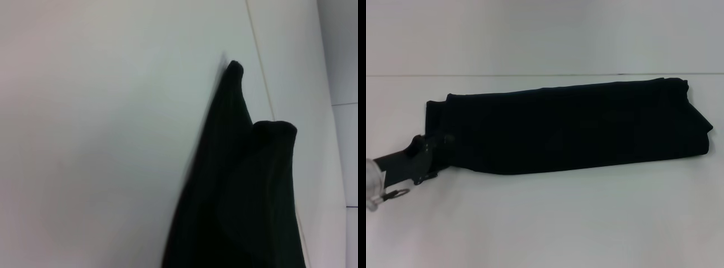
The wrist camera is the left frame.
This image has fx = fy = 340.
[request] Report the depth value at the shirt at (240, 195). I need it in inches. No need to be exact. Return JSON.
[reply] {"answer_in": 9}
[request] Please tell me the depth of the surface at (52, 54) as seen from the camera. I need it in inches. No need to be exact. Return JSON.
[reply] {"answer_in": 4}
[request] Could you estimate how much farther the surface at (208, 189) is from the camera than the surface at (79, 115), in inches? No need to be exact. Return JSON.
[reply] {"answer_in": 3}
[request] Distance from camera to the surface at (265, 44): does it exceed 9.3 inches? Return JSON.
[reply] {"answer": true}
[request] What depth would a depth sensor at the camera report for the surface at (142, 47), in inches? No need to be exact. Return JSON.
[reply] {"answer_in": 6}
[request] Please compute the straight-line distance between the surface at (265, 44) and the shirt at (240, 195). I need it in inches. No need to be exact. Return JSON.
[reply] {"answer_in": 8}
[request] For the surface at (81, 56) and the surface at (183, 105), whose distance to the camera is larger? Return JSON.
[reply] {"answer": "surface at (183, 105)"}
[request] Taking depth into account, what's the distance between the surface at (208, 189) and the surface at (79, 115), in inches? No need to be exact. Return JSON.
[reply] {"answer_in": 4}
